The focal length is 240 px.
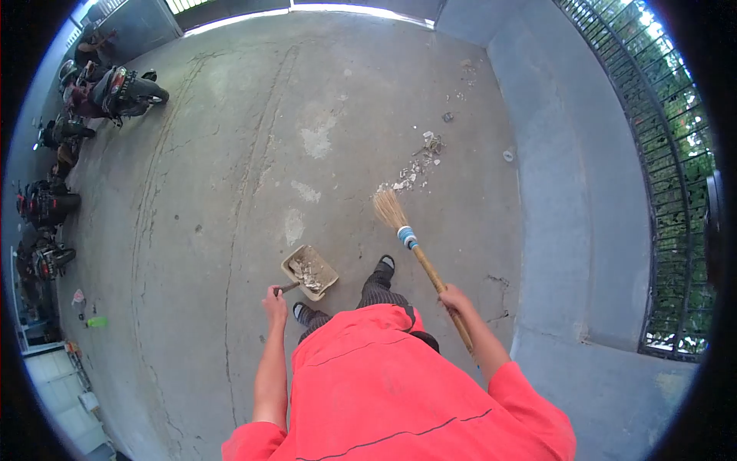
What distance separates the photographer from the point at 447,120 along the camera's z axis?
4.950 ft

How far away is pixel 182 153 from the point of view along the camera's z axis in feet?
4.327

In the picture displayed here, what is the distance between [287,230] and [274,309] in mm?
818

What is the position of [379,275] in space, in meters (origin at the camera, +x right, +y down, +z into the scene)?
(0.095, 0.244, 1.303)

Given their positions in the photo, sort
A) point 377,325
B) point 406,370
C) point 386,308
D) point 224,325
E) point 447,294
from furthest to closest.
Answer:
point 224,325
point 447,294
point 386,308
point 377,325
point 406,370

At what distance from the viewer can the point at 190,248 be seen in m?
1.256

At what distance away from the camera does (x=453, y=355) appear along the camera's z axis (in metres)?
1.288

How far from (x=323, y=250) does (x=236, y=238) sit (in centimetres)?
55.7

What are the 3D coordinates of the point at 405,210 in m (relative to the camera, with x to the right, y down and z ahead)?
(0.266, -0.136, 1.446)

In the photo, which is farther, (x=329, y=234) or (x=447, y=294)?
(x=329, y=234)

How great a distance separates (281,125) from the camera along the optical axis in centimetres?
140.9

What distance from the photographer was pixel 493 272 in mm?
1450

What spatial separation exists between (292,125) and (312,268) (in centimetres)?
93.3

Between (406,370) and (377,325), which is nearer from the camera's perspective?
(406,370)

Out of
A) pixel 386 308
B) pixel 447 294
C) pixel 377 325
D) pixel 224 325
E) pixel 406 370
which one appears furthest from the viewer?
pixel 224 325

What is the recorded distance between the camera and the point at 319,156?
1404 mm

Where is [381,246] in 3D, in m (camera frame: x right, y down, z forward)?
(0.112, 0.084, 1.399)

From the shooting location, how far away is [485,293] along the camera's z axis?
144.3 cm

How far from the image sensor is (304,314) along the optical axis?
1.246 m

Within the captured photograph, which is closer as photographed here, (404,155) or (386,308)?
(386,308)

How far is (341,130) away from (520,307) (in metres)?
1.744

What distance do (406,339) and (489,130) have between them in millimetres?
1794

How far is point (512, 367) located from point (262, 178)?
1.512m
